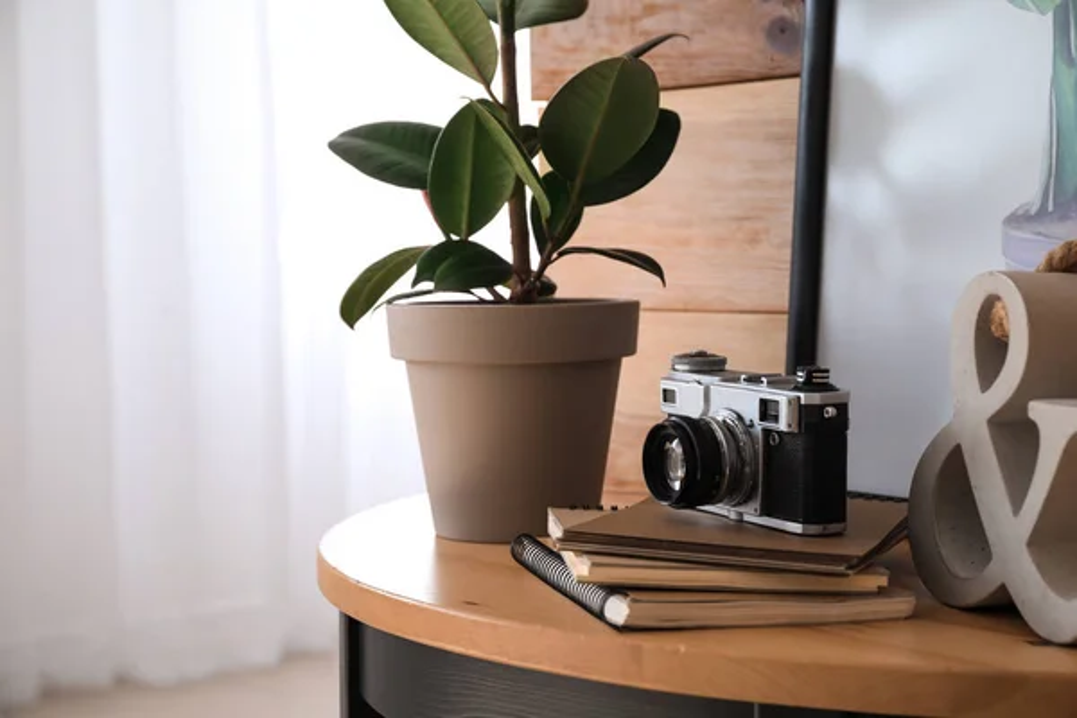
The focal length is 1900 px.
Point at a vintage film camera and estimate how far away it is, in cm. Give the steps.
Location: (751, 446)
Edge pixels: (665, 420), (844, 472)
Apparent size = sqrt((844 - 665)^2 + (472 - 420)^2) = 186 px
True size: about 10.6 cm
Depth = focal length * true size / apparent size = 1900 * 10.6 / 186 = 108.3 cm
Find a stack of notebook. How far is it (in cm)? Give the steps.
Location: (717, 568)
Edge pixels: (512, 553), (910, 593)
Apparent size = sqrt((910 - 512)^2 + (593 - 553)^2) = 400 px
True size: about 21.3 cm
Depth = focal length * true size / apparent size = 1900 * 21.3 / 400 = 101.2 cm
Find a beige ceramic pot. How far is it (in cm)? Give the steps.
Location: (512, 406)
Edge pixels: (467, 539), (548, 302)
Apparent size = sqrt((548 - 467)^2 + (539 - 302)^2) = 250 px
True size: about 16.0 cm
Depth = focal length * true size / apparent size = 1900 * 16.0 / 250 = 121.6 cm
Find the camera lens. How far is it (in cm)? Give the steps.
Location: (700, 462)
Edge pixels: (643, 465), (754, 458)
Apparent size = sqrt((754 - 643)^2 + (465 - 458)^2) = 111 px
True size: about 6.4 cm
Depth = focal length * true size / apparent size = 1900 * 6.4 / 111 = 109.5 cm
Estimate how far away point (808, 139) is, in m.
1.370
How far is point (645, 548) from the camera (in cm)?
102.1
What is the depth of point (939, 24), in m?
1.298
